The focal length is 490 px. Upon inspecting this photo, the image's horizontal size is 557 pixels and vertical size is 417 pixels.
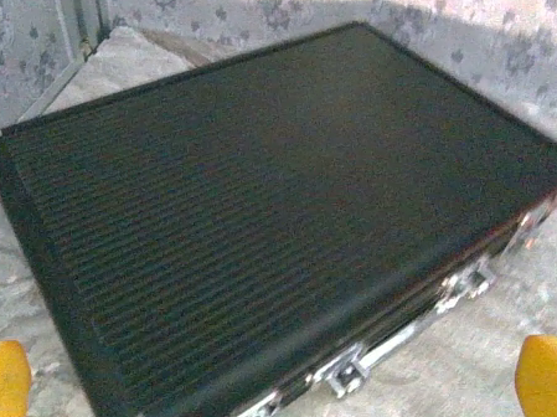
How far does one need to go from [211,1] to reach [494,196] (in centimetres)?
32.9

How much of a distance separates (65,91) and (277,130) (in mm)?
217

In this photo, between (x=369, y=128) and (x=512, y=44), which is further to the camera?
(x=512, y=44)

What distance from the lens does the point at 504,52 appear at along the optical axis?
1.449 ft

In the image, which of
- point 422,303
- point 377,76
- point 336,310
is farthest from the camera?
point 377,76

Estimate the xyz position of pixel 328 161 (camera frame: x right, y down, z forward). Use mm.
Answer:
(28, -26, 274)

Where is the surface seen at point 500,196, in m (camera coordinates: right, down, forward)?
(0.122, -0.007, 0.269)

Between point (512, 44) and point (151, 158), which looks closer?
point (151, 158)

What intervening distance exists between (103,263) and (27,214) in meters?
0.052

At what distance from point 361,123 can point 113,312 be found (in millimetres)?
181

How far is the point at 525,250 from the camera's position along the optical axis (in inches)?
13.15

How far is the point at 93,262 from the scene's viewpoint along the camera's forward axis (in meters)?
0.219

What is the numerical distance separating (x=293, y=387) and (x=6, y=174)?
0.181 m

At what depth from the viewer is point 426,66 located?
0.348 m

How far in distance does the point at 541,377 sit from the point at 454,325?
0.705ft

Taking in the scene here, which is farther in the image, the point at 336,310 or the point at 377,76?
the point at 377,76

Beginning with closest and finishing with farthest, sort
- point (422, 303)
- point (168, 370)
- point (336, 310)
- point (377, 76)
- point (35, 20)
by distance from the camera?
1. point (168, 370)
2. point (336, 310)
3. point (422, 303)
4. point (377, 76)
5. point (35, 20)

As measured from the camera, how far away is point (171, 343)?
0.645ft

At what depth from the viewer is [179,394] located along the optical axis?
0.604ft

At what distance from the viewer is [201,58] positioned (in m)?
0.443

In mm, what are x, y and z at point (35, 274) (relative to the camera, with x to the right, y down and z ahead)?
(-109, 30, 215)

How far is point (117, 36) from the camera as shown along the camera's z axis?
457 millimetres

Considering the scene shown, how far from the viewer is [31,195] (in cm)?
24.0
